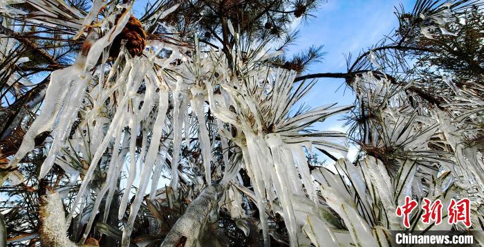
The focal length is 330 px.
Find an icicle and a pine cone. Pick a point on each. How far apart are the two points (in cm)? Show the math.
Icicle: at (177, 132), depth: about 40.9 cm
Pine cone: at (131, 38), depth: about 38.3 cm
Gap across the image: about 11.9 cm
Depth gap = 40.9 - 38.3 = 2.6 cm
Total distance = sqrt(gap across the image^2 + depth gap^2) = sqrt(11.9^2 + 2.6^2) = 12.2 cm
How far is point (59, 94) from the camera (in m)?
0.297
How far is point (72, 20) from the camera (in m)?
0.345
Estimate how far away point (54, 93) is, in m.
0.294
